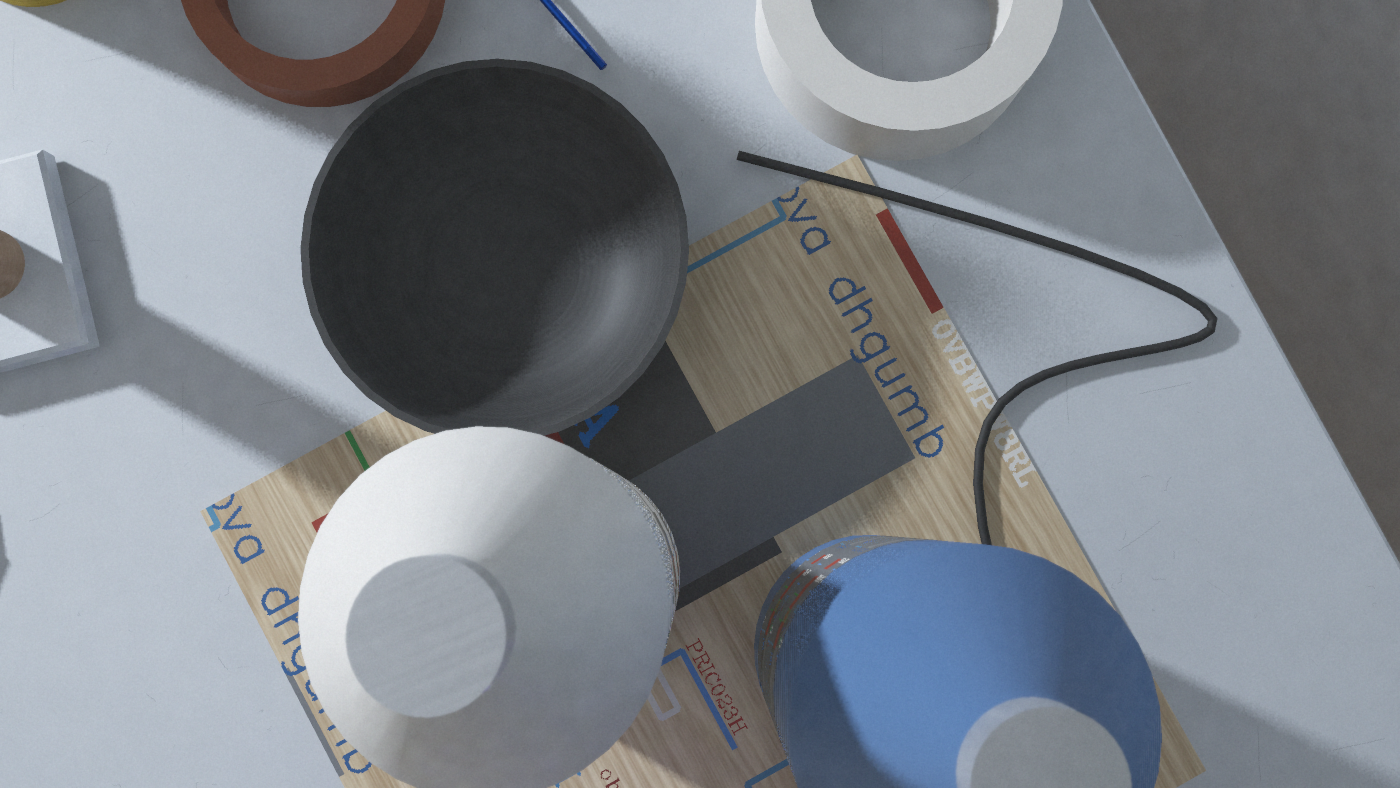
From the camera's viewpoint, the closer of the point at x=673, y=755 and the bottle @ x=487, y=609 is the bottle @ x=487, y=609.
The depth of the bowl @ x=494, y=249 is 606 millimetres.
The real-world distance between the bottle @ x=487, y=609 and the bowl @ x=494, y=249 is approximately 333 millimetres.
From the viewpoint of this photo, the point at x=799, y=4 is 570 millimetres away.
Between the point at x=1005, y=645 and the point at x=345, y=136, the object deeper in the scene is the point at x=345, y=136.
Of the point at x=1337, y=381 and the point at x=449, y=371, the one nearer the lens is the point at x=449, y=371.
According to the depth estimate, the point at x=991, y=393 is 606 millimetres from the camera.
